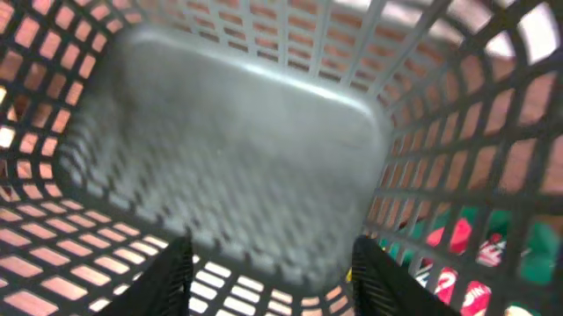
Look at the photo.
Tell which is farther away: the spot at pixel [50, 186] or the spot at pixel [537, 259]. The spot at pixel [50, 186]
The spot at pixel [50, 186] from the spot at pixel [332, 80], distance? Approx. 0.351m
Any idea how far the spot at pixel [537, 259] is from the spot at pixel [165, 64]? Approx. 0.441m
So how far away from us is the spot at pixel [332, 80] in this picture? Approx. 0.323m
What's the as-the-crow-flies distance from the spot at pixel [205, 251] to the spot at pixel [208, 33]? Approx. 0.250m
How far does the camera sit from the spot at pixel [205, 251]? Approx. 0.319m
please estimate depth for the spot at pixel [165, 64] Approx. 0.353m
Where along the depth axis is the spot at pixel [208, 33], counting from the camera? Approx. 0.332m
